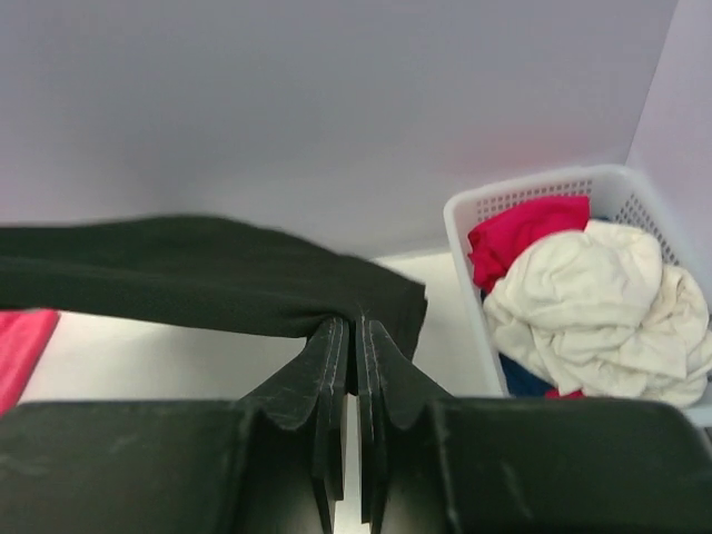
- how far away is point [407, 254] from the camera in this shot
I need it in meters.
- Point [407, 254] sits about 0.720 m away.
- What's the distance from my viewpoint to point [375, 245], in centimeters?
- Approximately 72.6 cm.
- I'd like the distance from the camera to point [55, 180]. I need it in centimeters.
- I'd estimate 58.2 cm.
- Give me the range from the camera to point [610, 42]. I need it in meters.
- Depth: 0.466 m.
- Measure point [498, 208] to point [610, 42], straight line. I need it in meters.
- Straight line: 0.237 m.
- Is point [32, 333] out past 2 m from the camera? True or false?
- False
